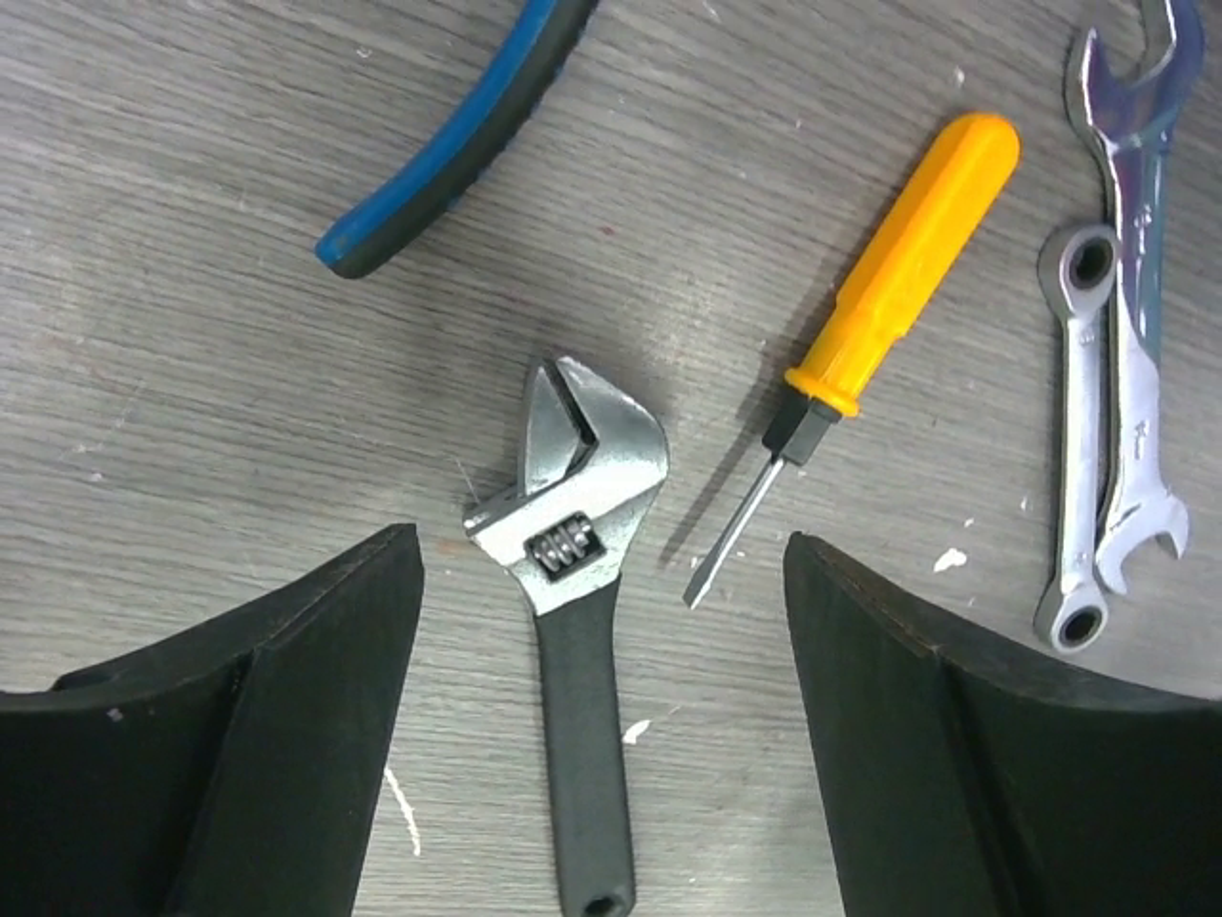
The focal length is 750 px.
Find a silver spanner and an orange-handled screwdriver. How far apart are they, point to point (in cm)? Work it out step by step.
Silver spanner: pixel (1127, 119), depth ≈ 17.6 cm
Orange-handled screwdriver: pixel (969, 163), depth ≈ 16.2 cm
Gap in the image plane ≈ 4.7 cm
Depth gap = 17.6 - 16.2 = 1.4 cm
Total distance = sqrt(gap in the image plane^2 + depth gap^2) = sqrt(4.7^2 + 1.4^2) = 4.9 cm
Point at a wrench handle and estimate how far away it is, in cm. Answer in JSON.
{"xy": [592, 831], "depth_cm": 22.2}
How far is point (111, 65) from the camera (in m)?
0.13
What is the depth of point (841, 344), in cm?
17.1
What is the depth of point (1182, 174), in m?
0.19
